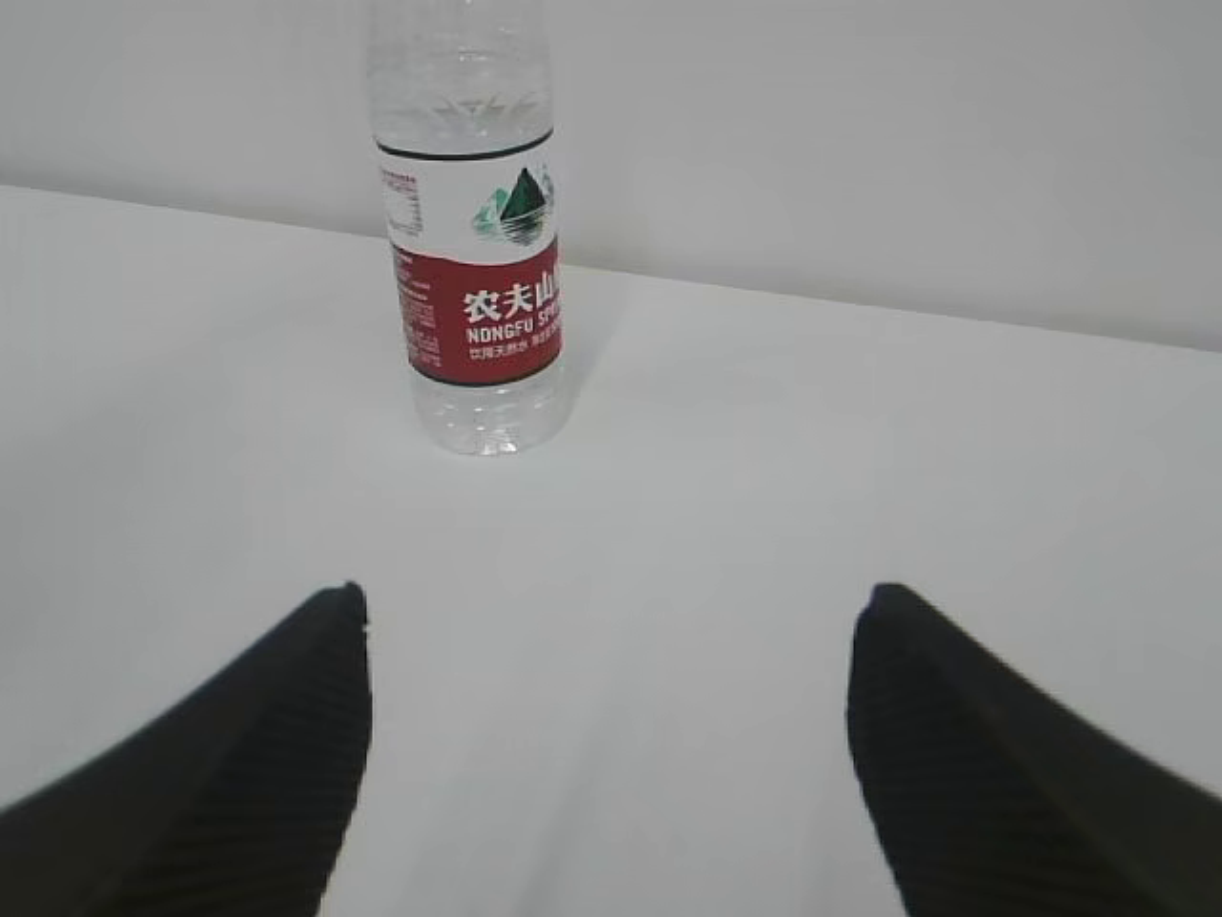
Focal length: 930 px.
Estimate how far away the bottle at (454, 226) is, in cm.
33.1
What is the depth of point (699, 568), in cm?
32.3
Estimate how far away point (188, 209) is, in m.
0.62
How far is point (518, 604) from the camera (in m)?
0.31
